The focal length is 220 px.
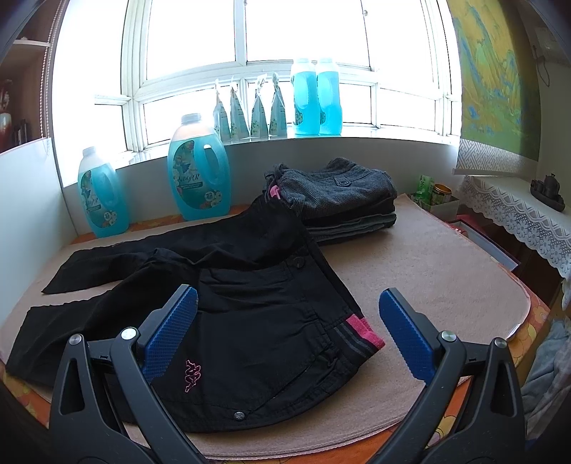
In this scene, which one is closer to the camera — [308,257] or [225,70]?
[308,257]

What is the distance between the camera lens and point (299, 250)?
13.57 inches

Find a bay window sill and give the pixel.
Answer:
(375, 134)

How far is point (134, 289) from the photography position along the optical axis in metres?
0.255

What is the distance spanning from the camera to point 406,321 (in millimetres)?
77

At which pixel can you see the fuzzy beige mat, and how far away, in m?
[428, 257], 0.354 m

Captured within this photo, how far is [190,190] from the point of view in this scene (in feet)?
1.724

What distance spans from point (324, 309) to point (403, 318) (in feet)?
0.619

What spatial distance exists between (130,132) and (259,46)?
39.09 inches

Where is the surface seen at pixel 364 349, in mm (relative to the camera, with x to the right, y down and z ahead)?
(79, 126, 186)

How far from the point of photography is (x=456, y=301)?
0.808ft

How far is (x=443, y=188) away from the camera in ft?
2.091

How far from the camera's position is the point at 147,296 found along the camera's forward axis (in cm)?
26.1

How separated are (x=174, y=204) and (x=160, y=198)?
5.1 cm

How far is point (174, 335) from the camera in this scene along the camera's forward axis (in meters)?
0.080

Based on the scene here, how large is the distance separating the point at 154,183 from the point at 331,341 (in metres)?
0.620

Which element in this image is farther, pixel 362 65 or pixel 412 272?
pixel 362 65

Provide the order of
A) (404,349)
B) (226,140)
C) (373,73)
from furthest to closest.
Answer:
(373,73) → (226,140) → (404,349)

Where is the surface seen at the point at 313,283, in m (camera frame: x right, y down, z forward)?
(0.038, 0.081, 0.293)
